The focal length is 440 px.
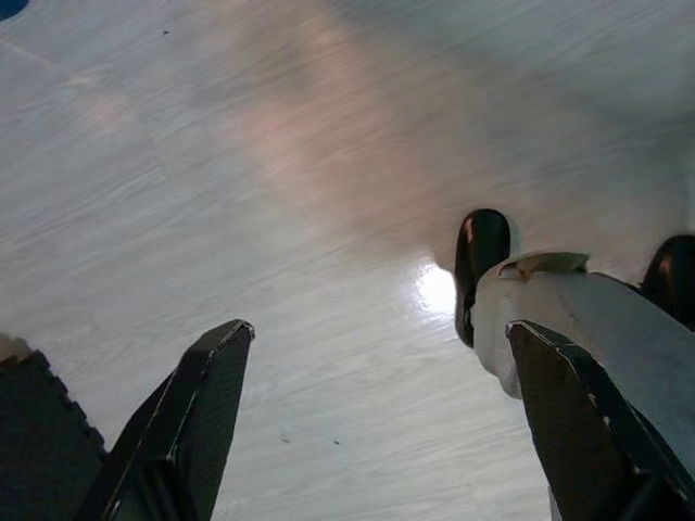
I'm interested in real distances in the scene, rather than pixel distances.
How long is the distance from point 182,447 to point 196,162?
63.1 cm

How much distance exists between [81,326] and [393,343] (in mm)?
517

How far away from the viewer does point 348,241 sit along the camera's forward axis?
64.4 cm

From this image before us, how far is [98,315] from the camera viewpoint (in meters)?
0.73

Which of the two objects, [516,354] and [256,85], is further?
[256,85]

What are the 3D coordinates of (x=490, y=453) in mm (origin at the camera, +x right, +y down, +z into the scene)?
(220, 295, 669)

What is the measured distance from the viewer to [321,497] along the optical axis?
72.0 centimetres

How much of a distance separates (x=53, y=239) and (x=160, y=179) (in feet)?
0.70

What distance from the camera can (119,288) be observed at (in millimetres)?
716

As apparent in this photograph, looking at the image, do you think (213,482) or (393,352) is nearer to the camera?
(213,482)

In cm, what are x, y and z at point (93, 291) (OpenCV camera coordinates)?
(-41.2, 5.1, 71.9)

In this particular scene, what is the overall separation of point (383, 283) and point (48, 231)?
0.54 metres

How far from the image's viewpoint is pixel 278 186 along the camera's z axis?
636 millimetres

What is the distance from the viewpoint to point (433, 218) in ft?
2.02

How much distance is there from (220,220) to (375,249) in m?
0.24

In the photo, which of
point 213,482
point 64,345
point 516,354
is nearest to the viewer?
point 213,482

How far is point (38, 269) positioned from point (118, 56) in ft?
1.20

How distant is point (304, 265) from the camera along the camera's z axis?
2.165 ft

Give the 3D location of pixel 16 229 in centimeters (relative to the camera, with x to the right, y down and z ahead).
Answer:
(-53.0, -4.9, 70.9)

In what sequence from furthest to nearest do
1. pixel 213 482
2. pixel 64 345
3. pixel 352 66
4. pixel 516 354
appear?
1. pixel 64 345
2. pixel 352 66
3. pixel 516 354
4. pixel 213 482

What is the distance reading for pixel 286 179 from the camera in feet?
2.07

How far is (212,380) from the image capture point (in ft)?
0.27
